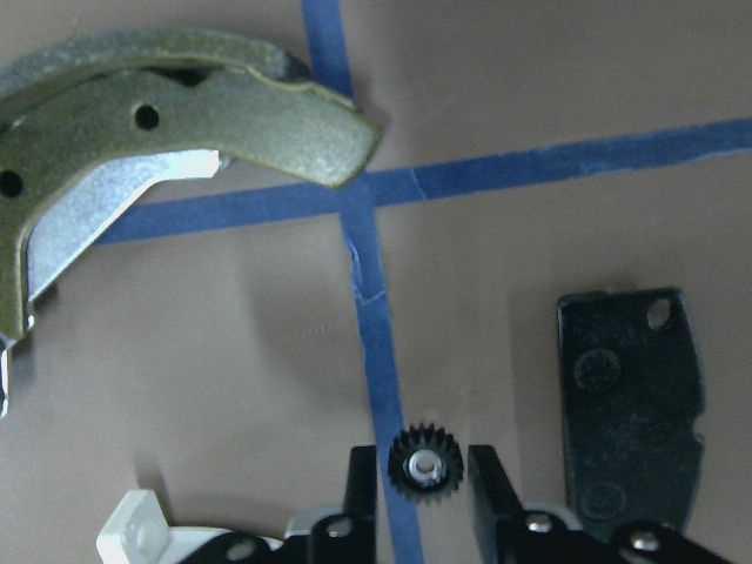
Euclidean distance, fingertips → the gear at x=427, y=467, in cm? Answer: 0.4 centimetres
